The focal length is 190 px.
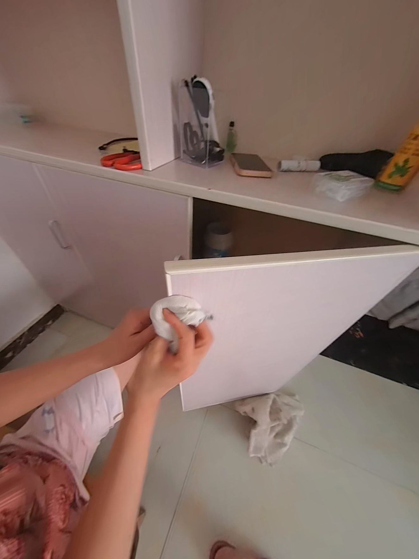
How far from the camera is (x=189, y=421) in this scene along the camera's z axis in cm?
76.3

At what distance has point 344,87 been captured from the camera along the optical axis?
0.539 metres

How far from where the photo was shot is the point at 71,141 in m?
0.686

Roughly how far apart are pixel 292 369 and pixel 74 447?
60.3 centimetres

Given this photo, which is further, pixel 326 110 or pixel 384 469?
pixel 384 469

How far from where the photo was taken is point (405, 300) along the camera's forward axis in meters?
1.025

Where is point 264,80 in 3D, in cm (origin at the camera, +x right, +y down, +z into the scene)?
(13.0, -47.2, 44.3)

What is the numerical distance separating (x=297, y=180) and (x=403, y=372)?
1.211 meters

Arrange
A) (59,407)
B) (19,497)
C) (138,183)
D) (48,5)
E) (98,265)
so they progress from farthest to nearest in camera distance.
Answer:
(98,265) > (48,5) > (59,407) > (138,183) > (19,497)

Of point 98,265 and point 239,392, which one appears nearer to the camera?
point 239,392

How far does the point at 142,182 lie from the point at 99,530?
479mm

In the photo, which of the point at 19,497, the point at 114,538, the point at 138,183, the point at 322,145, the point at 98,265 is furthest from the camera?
the point at 98,265

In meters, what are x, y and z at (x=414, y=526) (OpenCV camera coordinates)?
(0.640, 0.770, 0.583)

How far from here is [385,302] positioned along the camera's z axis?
111.5 centimetres

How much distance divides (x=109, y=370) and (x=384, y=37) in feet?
3.579

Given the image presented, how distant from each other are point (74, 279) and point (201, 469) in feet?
2.942

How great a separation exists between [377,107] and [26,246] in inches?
51.78

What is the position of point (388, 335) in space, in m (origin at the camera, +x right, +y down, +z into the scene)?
(1.067, 0.334, 1.113)

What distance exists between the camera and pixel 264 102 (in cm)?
49.9

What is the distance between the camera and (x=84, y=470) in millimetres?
384

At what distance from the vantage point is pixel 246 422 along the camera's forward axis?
0.728 m

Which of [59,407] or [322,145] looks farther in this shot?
[322,145]

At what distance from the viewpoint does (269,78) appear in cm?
44.3
